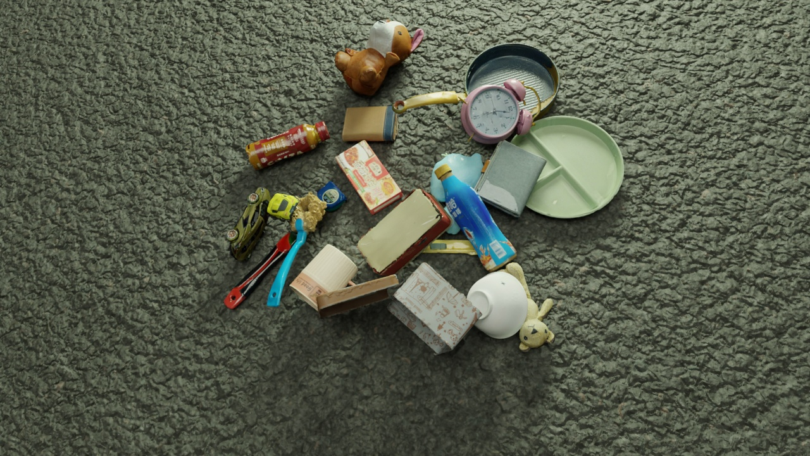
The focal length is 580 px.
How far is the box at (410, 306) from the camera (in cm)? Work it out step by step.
Opposite edges: (318, 296), (459, 342)
True size ~ 24.9 cm
Size in the image = sqrt((459 - 318)**2 + (342 - 296)**2) = 148 px
Depth = focal length * true size / size in the image = 580 * 24.9 / 148 = 97.6 cm
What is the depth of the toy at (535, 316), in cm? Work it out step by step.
Opposite edges: (517, 263), (536, 348)
True size ~ 15.4 cm
Size in the image = sqrt((536 - 517)**2 + (348 - 263)**2) = 87 px
Depth = focal length * true size / size in the image = 580 * 15.4 / 87 = 102.7 cm
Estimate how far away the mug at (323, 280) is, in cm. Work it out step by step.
Opposite edges: (346, 255), (303, 300)
True size ~ 11.7 cm
Size in the image = sqrt((346 - 303)**2 + (300 - 255)**2) = 62 px
Depth = focal length * true size / size in the image = 580 * 11.7 / 62 = 109.5 cm
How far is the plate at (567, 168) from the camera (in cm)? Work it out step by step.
Opposite edges: (512, 143), (616, 143)
True size ~ 20.5 cm
Size in the image = 616 - 512 = 104 px
Depth = focal length * true size / size in the image = 580 * 20.5 / 104 = 114.3 cm
